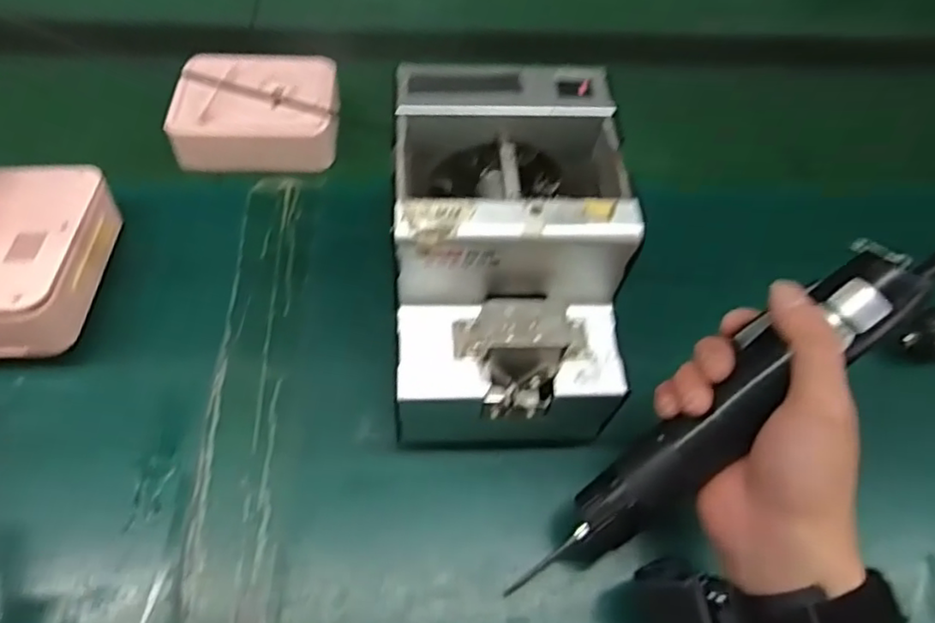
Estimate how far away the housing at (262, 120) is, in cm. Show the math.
Opposite edges: (164, 122), (338, 121)
Real span ≈ 14.6 cm
Span in the image = √((338 - 164)² + (122 - 121)²) = 174 px
Focal length ≈ 640 px
Distance from the camera = focal length · real span / span in the image = 640 · 14.6 / 174 = 53.7 cm
